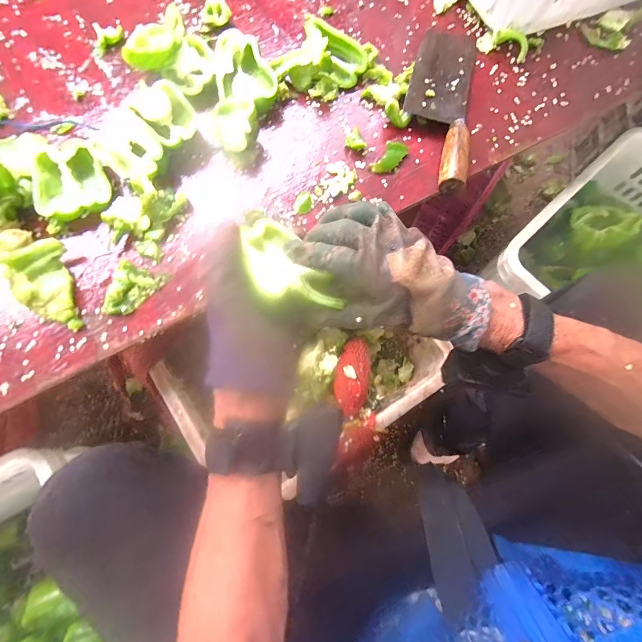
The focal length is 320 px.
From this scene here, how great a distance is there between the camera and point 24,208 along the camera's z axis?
39.5 cm

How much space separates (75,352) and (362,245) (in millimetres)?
349

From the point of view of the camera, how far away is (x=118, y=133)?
1.298 ft

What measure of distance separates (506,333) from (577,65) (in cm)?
45.2

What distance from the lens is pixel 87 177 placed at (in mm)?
411

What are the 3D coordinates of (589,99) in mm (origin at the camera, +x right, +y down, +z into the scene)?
(360, -297, 432)

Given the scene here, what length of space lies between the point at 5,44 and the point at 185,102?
0.34m

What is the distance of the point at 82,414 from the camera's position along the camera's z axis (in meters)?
0.68

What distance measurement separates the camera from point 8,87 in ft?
1.51

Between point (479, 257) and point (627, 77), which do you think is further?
point (479, 257)

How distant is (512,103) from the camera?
430 mm

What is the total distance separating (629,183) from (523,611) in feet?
2.31

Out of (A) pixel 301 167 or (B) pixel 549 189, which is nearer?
(A) pixel 301 167

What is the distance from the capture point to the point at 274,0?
1.605 feet

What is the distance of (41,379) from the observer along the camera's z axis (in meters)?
0.36

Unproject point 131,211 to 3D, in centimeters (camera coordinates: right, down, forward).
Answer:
(-23.1, -13.4, 39.4)

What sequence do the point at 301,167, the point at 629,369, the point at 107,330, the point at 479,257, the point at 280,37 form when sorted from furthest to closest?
the point at 479,257
the point at 280,37
the point at 301,167
the point at 107,330
the point at 629,369

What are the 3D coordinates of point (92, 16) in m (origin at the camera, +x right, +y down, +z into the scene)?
(-0.349, -0.466, 0.494)

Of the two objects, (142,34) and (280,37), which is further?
(280,37)

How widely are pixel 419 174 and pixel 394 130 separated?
7.5cm

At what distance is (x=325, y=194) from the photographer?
0.41 metres

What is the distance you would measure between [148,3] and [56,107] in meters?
0.23

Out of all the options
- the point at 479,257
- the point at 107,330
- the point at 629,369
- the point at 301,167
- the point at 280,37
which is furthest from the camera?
the point at 479,257
